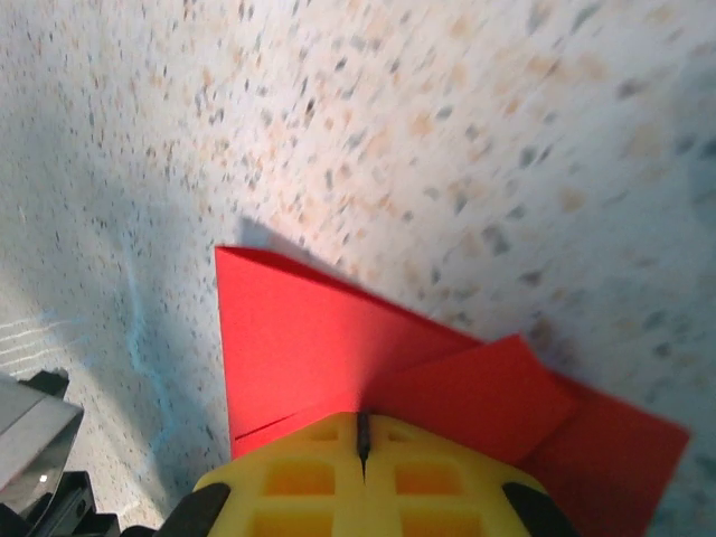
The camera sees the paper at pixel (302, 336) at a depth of 98 mm.
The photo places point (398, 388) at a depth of 83 mm.
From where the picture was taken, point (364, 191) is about 81 mm away.
